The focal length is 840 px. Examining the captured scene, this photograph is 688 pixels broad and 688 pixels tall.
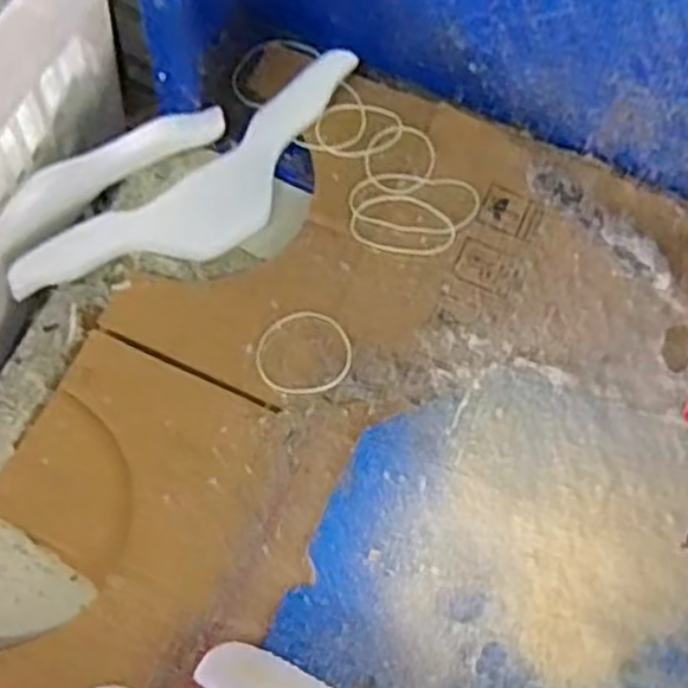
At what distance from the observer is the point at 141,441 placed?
475 mm

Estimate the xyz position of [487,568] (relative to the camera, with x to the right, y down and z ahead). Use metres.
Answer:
(0.078, 0.125, 0.451)

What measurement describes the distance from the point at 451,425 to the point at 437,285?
96 mm

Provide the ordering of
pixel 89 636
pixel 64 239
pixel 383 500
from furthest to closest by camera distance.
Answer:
pixel 64 239 > pixel 383 500 > pixel 89 636

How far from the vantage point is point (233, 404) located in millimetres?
492

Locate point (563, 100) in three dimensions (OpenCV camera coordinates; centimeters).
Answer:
(13.7, -14.9, 56.7)

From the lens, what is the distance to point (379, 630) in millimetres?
437

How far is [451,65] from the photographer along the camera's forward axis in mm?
587

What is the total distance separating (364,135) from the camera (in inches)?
22.95

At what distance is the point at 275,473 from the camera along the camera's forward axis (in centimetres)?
47.3

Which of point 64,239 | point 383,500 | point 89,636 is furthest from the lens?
point 64,239

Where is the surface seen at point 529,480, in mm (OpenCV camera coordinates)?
(106, 80, 478)

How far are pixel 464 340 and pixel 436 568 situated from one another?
0.145 m

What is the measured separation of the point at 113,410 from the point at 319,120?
0.787ft

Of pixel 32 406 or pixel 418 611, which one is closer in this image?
pixel 418 611

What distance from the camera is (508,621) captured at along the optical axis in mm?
441

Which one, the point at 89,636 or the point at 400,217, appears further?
the point at 400,217

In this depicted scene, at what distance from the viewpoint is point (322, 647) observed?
1.417 ft

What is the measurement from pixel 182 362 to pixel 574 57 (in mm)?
297

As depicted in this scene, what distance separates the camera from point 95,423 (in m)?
0.479

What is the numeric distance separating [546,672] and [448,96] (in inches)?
15.14

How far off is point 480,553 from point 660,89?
0.295 metres
